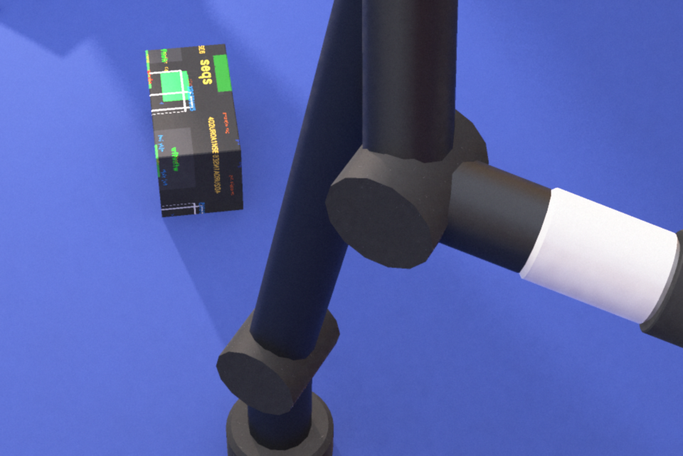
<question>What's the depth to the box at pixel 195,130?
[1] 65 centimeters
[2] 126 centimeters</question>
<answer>2</answer>
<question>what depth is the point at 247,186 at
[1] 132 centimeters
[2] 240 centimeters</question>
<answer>1</answer>
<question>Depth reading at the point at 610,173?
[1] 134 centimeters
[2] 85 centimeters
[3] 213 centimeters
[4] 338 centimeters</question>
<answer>1</answer>
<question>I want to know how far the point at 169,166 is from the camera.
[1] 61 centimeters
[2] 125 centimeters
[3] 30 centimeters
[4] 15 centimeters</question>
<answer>2</answer>
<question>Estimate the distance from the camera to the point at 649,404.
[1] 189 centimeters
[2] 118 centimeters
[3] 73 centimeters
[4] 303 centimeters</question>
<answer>2</answer>
